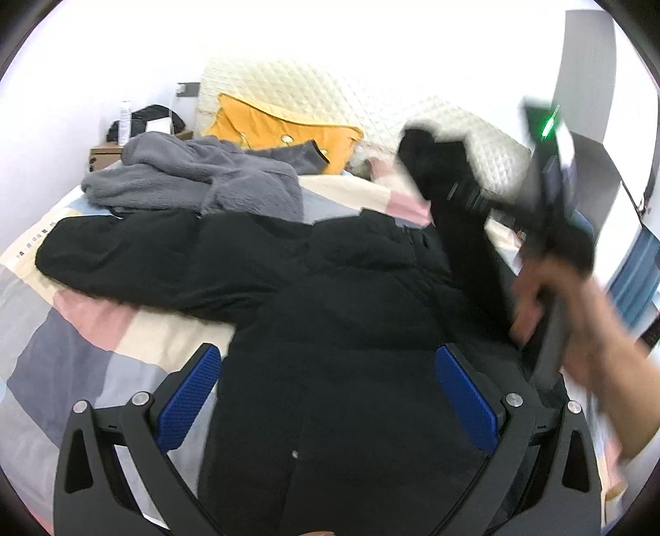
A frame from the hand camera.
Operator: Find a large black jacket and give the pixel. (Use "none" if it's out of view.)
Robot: x=330, y=289
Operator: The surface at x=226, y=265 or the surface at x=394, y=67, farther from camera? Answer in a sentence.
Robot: The surface at x=394, y=67 is more distant.
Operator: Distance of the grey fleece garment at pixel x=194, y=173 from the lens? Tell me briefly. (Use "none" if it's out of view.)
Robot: About 47.7cm from the camera.
